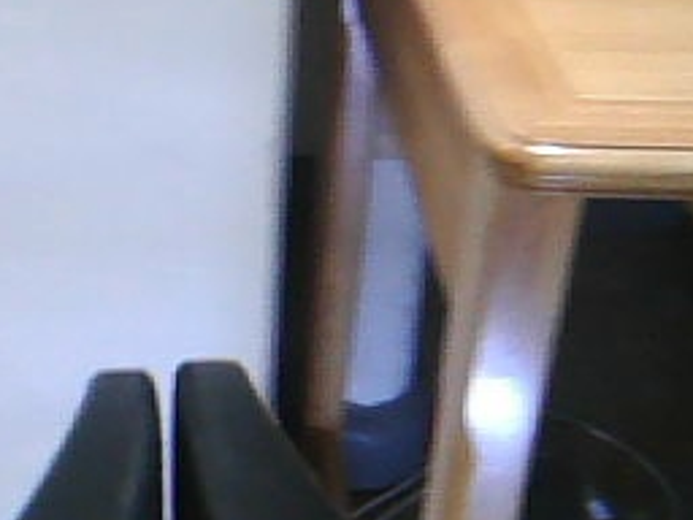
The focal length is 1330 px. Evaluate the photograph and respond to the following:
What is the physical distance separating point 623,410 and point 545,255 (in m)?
1.000

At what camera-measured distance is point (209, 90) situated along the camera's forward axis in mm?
860

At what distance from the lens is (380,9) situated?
31.95 inches

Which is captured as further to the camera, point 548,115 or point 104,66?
point 104,66

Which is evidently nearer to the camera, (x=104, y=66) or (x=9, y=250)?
(x=104, y=66)

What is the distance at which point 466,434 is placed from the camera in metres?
0.703

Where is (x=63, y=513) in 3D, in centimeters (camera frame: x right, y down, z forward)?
(-1.9, 1.7, 9.1)

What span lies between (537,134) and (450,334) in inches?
5.02

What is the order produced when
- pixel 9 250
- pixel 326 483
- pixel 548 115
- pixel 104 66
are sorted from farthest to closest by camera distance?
pixel 326 483 → pixel 9 250 → pixel 104 66 → pixel 548 115

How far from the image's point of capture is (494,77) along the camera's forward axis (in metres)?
0.623

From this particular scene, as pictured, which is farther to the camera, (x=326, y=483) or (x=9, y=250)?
(x=326, y=483)

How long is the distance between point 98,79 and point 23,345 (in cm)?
22.2

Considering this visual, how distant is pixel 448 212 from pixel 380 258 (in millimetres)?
567

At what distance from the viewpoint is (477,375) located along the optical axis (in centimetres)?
67.4

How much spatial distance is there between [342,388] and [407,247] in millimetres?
164

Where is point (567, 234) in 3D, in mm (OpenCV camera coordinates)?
(94, -12, 599)

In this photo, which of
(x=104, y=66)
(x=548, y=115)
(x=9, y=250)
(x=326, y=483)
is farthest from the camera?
(x=326, y=483)

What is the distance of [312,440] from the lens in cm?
131.9

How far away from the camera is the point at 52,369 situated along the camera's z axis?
97.3 cm

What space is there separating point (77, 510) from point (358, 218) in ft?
3.402

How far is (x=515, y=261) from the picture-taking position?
0.632 metres

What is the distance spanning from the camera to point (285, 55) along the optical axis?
853mm

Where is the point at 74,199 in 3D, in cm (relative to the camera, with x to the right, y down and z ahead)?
(-18.2, -4.0, 89.3)
